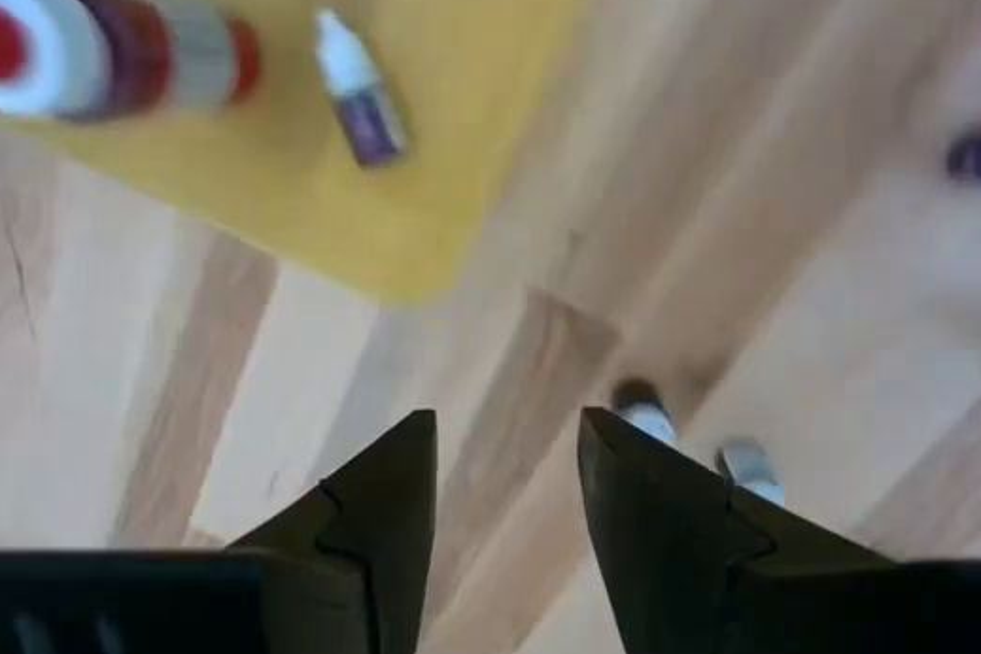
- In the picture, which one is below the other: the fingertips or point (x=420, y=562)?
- Point (x=420, y=562) appears below the fingertips in the picture.
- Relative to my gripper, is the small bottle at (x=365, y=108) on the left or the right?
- Left, that's it.
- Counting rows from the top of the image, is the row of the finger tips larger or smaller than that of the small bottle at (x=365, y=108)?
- The row number is larger for the finger tips.
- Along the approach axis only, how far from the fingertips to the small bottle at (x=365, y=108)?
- About 11.3 cm along the axis.
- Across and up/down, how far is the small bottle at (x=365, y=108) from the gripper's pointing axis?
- Go 4.0 cm left and 5.6 cm up.
